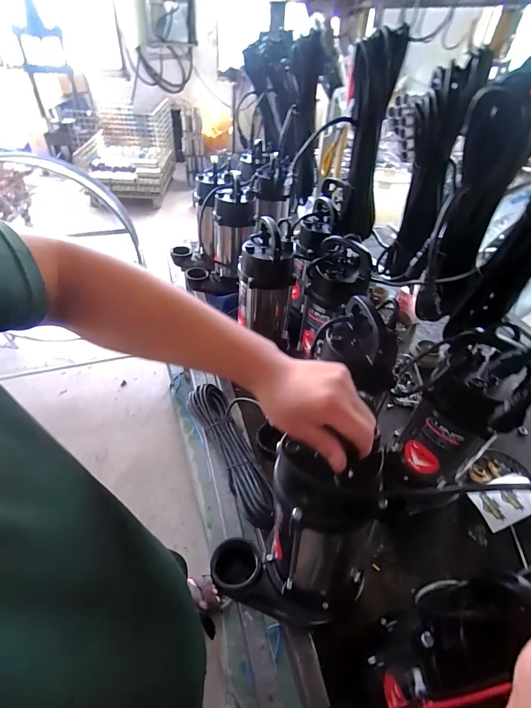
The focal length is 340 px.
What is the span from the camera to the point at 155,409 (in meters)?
1.76

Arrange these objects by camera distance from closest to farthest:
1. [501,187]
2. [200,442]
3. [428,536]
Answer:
[501,187], [428,536], [200,442]

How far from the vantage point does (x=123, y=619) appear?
245mm

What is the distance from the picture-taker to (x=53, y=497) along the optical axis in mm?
235

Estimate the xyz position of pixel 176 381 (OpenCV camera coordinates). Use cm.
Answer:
(-48.3, 15.2, 186.1)

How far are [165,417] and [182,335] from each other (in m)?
1.45

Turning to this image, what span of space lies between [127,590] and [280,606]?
1.011ft

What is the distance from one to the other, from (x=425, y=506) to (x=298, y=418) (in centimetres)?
43.1

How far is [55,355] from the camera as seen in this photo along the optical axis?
1875 millimetres

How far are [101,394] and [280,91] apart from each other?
1.58 meters

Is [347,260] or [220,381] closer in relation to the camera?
[347,260]

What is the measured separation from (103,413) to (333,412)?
1.77 metres

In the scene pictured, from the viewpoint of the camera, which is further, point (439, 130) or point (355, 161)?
point (355, 161)

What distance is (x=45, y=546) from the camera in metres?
0.21

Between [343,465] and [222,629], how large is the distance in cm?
114.0

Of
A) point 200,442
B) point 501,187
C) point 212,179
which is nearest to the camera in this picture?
point 501,187

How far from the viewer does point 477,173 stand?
0.44 metres

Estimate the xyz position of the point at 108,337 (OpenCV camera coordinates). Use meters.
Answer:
(-0.175, -0.018, 0.381)

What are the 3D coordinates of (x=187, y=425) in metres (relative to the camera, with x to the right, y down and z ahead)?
(-0.388, 0.357, 1.698)

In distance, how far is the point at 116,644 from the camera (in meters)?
0.23

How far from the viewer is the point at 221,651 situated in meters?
1.05

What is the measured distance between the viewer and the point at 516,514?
2.133 feet

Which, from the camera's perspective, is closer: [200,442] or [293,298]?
[293,298]
